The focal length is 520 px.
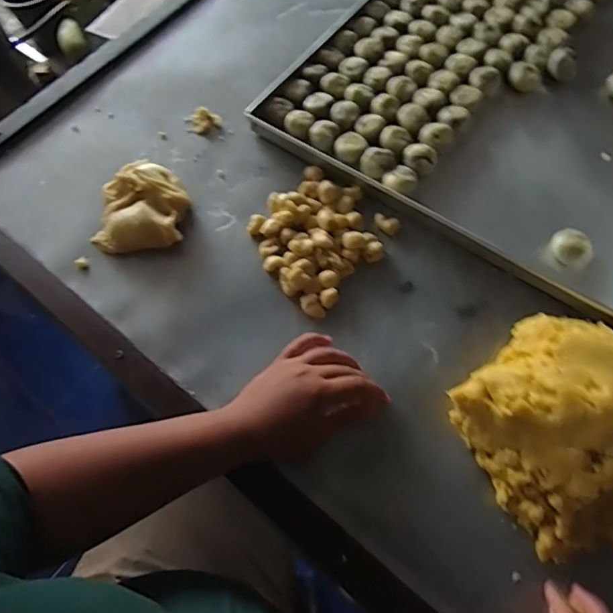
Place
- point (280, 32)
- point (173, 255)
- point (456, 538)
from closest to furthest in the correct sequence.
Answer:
point (456, 538)
point (173, 255)
point (280, 32)

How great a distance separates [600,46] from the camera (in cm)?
73.9

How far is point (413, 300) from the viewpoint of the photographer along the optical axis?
1.938 ft

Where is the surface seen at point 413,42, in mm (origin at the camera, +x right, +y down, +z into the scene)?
(148, -369, 732)

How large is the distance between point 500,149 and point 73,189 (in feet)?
1.81

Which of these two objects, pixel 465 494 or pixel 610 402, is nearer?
pixel 610 402

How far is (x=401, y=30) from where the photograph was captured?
0.74 m

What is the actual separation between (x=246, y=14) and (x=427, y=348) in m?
0.59

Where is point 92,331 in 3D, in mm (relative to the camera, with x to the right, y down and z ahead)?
(-239, 28, 568)

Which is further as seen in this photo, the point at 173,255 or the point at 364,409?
the point at 173,255

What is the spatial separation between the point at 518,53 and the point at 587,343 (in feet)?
1.47

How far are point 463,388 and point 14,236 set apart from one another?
1.822 ft

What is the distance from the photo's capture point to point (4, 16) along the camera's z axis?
1953 mm

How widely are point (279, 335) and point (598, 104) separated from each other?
520 millimetres

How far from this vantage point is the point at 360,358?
55.9 cm

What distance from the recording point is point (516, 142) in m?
0.67

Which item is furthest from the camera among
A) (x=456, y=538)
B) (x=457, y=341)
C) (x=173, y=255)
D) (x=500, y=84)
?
(x=500, y=84)

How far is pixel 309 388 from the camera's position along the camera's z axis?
1.569 ft

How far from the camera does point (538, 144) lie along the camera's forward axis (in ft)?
2.19

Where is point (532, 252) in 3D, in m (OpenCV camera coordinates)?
(0.255, -0.062, 0.605)

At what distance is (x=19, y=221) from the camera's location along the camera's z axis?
25.49 inches

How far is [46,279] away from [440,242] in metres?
0.47

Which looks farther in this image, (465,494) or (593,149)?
(593,149)
